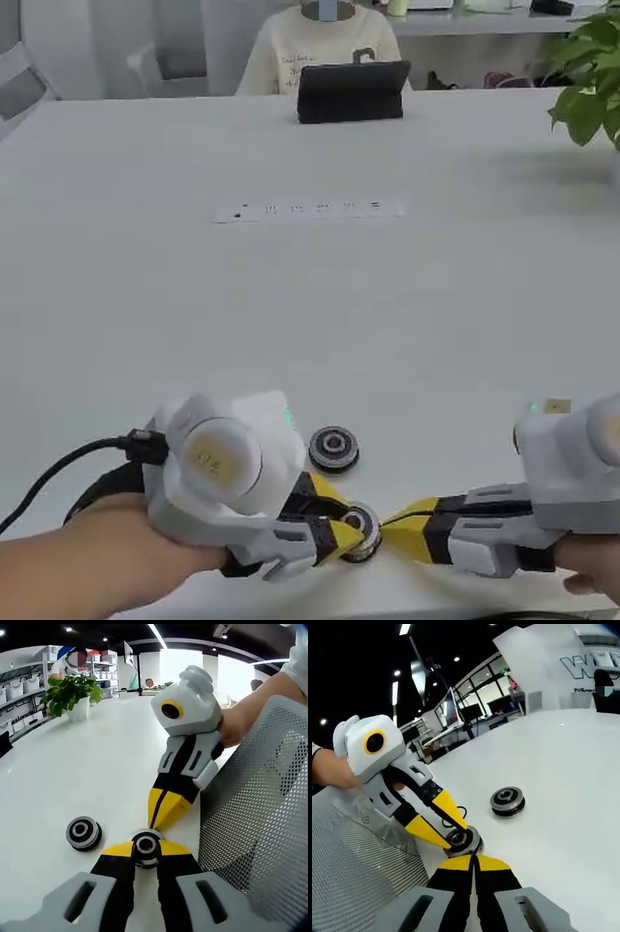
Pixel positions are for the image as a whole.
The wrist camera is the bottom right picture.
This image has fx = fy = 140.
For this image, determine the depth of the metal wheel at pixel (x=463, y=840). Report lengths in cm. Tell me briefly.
Roughly 12.4 centimeters.

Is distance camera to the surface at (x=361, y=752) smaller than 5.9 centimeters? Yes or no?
No

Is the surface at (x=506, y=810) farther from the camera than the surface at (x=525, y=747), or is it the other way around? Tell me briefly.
The surface at (x=525, y=747), I'd say.

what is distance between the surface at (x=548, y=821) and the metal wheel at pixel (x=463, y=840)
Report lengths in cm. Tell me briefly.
~9.1 centimeters

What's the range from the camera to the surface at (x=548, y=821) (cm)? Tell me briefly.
11.8 centimeters, roughly.

